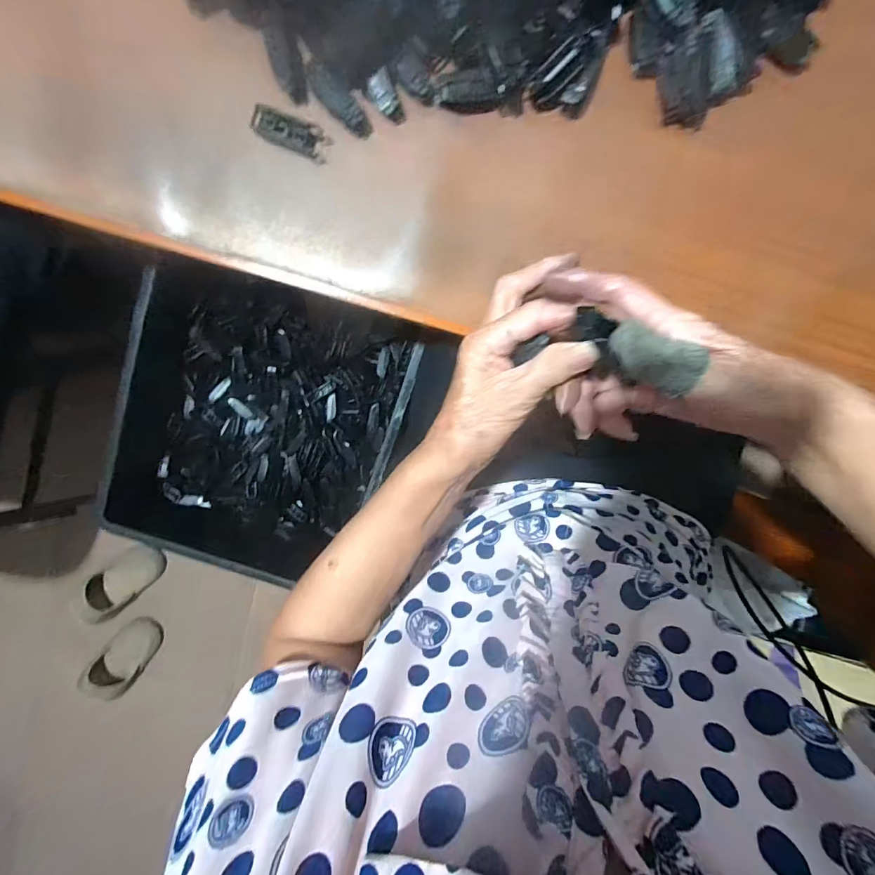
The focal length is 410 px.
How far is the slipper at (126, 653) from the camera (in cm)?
99.1
